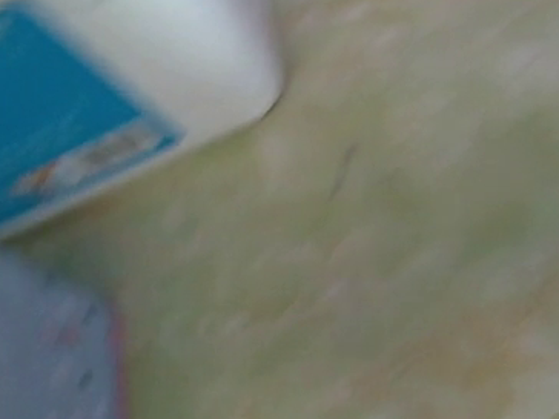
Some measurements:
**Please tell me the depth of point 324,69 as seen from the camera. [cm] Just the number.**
29.1

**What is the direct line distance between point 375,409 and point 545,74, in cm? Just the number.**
14.8

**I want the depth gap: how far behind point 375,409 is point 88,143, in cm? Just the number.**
5.7

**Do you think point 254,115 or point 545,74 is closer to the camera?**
point 545,74

